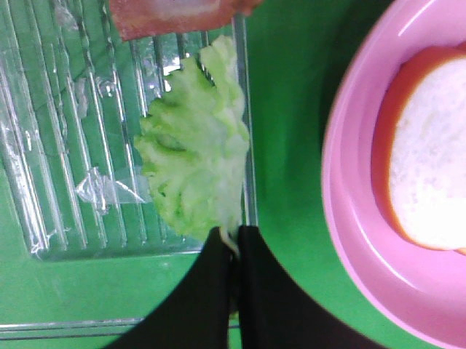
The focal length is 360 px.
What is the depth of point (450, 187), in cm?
16.1
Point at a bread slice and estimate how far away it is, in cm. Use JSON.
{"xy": [418, 158], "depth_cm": 15.9}
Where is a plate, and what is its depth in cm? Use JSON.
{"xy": [415, 283], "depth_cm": 19.0}
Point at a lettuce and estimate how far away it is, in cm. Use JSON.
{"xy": [177, 150], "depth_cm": 17.6}
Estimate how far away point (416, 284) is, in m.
0.190
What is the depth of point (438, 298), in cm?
19.2
